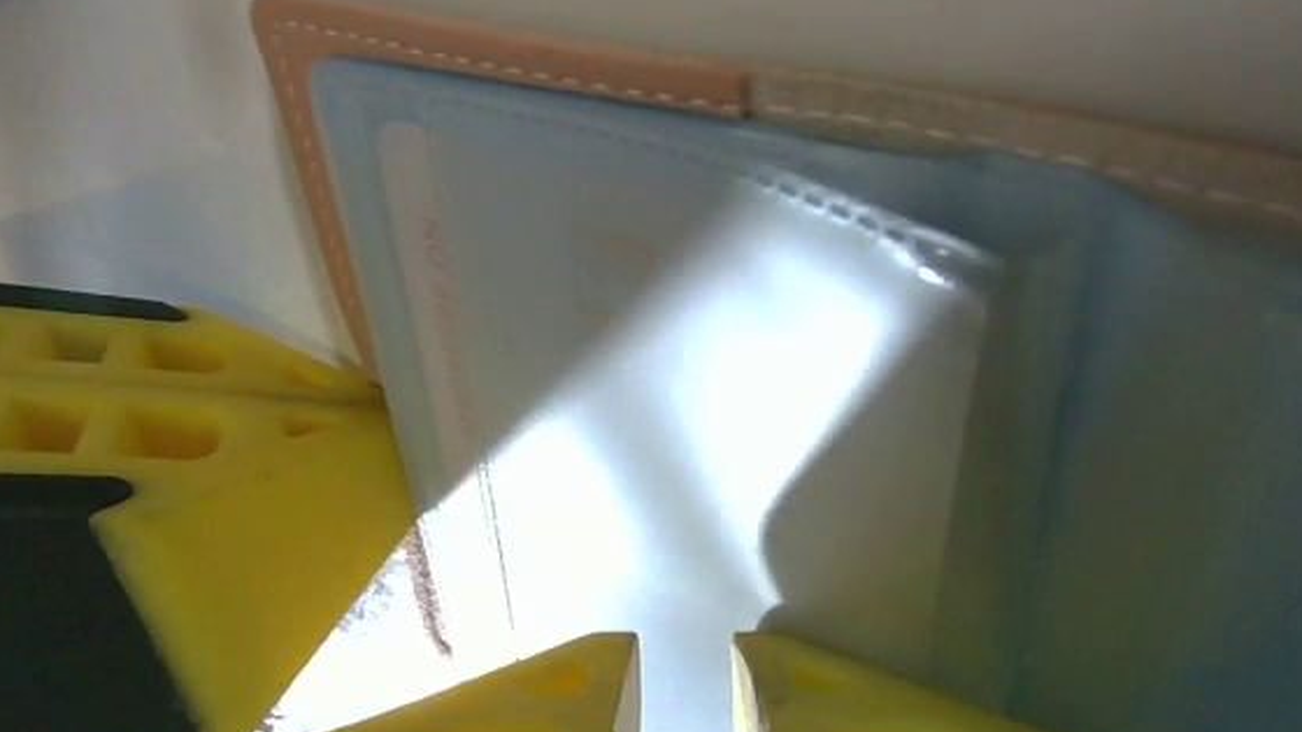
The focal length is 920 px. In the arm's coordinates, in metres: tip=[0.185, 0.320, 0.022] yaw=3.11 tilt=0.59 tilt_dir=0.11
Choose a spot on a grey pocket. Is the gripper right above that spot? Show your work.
Grey pocket: at (638, 328)
Where the gripper would land: (721, 641)
Error right in the picture: about -0.009 m
Error up in the picture: about 0.036 m
Picture right, in the arm's axes = (cos(yaw), sin(yaw)) = (cos(3.11), sin(3.11)) = (-1.000, 0.032)
Picture up, in the arm's axes = (-sin(yaw), cos(yaw)) = (-0.032, -1.000)
Move = error right * picture right + error up * picture up = -0.009 * (-1.000, 0.032) + 0.036 * (-0.032, -1.000) = (0.008, -0.036) m
Target = tip + move = (0.185, 0.320) + (0.008, -0.036) = (0.193, 0.284) m
Length of the move = sqrt(0.008^2 + (-0.036)^2) = 0.037 m
Lined up (within 0.02 m)? 0.037 >= 0.02, so no
